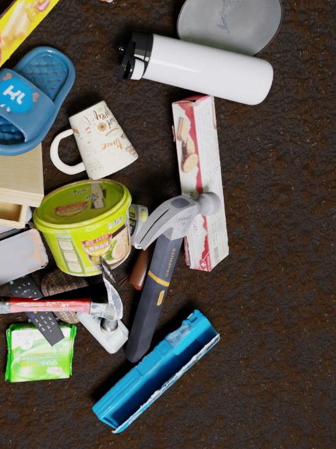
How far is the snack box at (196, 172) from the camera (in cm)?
91.3
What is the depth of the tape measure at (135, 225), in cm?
90.2
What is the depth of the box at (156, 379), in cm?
97.0
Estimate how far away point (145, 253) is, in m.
0.904
